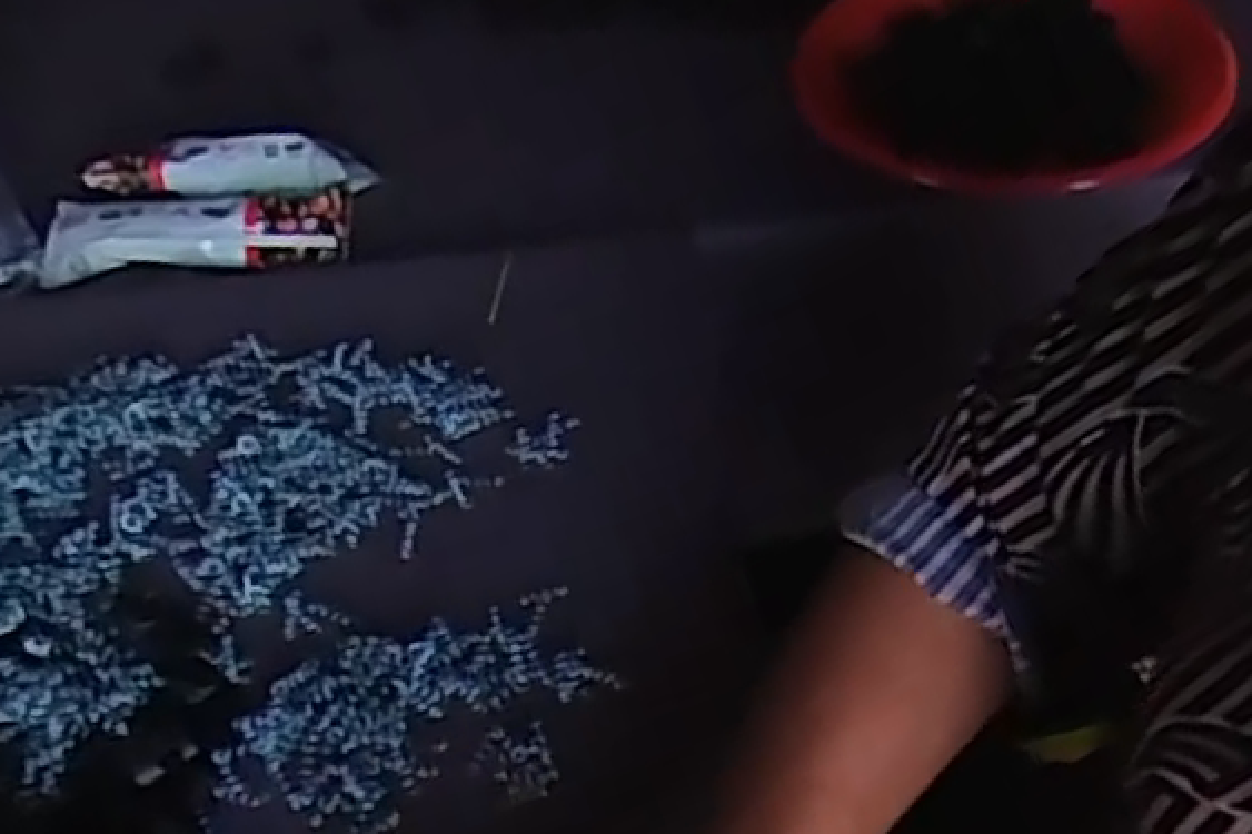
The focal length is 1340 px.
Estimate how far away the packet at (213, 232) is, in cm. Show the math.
Edge pixels: (42, 247), (351, 218)
Physical span ≈ 15.6 cm
Span in pixels = √((351 − 42)² + (247 − 218)²) = 310 px
Distance = focal length × physical span / span in pixels = 1340 × 15.6 / 310 = 67.4 cm
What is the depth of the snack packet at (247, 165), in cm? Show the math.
Edge pixels: (80, 175), (368, 165)
Physical span ≈ 15.0 cm
Span in pixels = √((368 − 80)² + (175 − 165)²) = 288 px
Distance = focal length × physical span / span in pixels = 1340 × 15.0 / 288 = 69.8 cm
